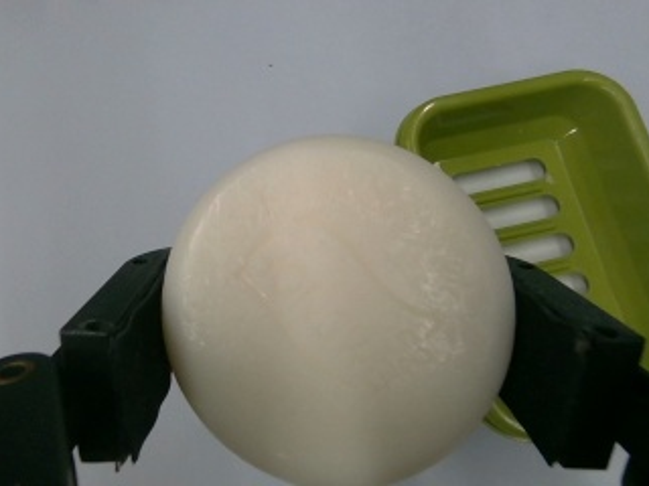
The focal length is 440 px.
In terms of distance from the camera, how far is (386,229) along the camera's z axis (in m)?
0.075

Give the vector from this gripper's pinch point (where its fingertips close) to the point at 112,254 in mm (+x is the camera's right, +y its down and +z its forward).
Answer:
(-93, -1, 77)

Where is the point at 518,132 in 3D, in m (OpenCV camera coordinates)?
(0.082, -0.048, 0.197)

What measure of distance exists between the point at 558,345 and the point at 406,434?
2.8 centimetres

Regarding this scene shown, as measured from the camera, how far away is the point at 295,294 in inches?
2.86

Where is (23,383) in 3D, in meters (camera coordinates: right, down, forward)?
(-0.042, 0.020, 0.057)

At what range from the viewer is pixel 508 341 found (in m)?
0.079

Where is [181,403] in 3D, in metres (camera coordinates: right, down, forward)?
(-0.059, 0.067, 0.177)

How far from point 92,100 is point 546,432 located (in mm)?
225

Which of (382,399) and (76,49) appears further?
(76,49)

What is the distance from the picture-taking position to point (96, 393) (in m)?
0.063

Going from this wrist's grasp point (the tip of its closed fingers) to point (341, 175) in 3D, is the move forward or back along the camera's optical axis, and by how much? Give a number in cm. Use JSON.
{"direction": "back", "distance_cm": 3.6}

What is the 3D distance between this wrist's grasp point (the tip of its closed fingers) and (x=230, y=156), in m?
0.111

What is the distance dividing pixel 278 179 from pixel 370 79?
16.0cm

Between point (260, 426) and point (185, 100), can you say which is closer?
point (260, 426)

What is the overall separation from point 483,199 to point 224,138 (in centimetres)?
12.0

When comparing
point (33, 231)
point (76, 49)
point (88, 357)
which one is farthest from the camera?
point (76, 49)

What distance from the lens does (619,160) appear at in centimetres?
18.2

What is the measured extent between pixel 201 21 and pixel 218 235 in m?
0.191

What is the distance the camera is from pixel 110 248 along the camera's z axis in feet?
0.625

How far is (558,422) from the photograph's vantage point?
7.3 cm

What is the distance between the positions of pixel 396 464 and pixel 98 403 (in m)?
0.048

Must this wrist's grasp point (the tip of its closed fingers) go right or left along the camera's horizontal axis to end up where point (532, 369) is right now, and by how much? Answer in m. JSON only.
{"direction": "right", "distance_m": 0.038}

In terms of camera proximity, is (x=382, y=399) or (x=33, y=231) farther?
(x=33, y=231)

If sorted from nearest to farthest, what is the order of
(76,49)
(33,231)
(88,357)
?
1. (88,357)
2. (33,231)
3. (76,49)

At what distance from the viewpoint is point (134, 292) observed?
7.4 cm

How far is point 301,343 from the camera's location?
0.236 ft
